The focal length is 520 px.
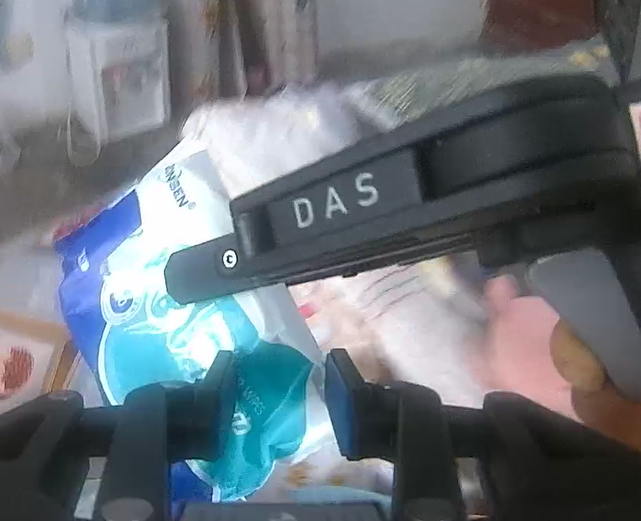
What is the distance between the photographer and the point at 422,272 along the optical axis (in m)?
0.43

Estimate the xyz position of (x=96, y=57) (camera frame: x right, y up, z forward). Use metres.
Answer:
(-0.660, 0.604, 1.334)

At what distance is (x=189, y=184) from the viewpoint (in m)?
0.14

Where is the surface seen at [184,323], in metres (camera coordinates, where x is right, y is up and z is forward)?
(-0.038, -0.018, 0.138)

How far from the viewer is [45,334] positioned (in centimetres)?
41.7

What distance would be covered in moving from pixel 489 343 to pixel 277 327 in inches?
11.57

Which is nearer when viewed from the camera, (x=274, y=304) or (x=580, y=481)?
(x=580, y=481)

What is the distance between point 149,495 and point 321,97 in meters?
0.59

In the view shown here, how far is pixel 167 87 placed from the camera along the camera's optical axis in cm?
155.0

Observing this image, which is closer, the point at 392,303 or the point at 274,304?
the point at 274,304

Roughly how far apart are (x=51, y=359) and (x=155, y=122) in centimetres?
136.7

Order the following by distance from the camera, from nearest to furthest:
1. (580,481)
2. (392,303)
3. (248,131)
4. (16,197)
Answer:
1. (580,481)
2. (392,303)
3. (248,131)
4. (16,197)

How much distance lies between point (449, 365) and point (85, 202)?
121.9 cm

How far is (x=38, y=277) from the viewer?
18.32 inches

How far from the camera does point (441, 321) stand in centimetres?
39.4

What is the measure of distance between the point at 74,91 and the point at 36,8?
0.33 m

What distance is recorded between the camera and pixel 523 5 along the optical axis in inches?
88.90

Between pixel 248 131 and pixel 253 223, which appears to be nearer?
pixel 253 223

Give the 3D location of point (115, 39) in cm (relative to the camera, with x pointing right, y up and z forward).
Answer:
(-60.1, 65.7, 133.4)

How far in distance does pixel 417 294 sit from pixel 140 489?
14.12 inches

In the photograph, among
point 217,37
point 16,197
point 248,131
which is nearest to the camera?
point 248,131

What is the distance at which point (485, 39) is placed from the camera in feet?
8.01

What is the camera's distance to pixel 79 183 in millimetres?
1367
